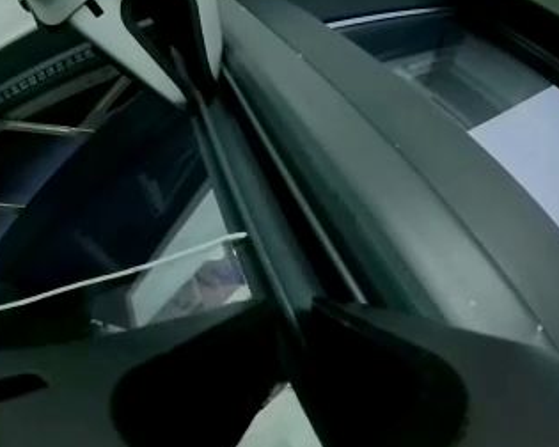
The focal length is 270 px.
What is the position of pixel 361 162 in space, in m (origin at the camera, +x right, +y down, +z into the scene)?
(0.039, -0.028, 0.121)

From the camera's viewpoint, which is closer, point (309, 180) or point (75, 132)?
point (309, 180)

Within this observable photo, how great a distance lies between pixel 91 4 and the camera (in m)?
0.105

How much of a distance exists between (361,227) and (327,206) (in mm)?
18

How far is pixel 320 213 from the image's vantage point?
123 millimetres

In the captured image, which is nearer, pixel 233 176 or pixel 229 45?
pixel 233 176

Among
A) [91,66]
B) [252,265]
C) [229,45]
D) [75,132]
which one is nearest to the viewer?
[252,265]

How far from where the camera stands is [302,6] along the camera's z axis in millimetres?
377

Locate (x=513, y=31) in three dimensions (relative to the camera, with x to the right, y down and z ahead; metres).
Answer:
(0.599, -0.454, 0.426)

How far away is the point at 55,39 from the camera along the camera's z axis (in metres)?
0.250

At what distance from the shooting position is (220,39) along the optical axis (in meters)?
0.161

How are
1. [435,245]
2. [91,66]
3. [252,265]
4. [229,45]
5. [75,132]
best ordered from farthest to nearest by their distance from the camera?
[75,132], [91,66], [229,45], [252,265], [435,245]

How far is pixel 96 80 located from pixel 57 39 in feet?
0.267

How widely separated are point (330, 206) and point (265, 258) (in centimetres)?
3.8

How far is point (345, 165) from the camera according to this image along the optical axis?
121 mm

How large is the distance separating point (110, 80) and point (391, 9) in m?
0.582

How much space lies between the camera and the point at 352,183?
118mm

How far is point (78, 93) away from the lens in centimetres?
31.2

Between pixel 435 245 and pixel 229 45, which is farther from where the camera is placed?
pixel 229 45

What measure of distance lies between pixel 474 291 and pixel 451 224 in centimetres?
3.1

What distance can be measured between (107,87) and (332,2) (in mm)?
428

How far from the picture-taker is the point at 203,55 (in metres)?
0.160

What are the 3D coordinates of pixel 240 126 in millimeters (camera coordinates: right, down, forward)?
(-24, -58, 153)
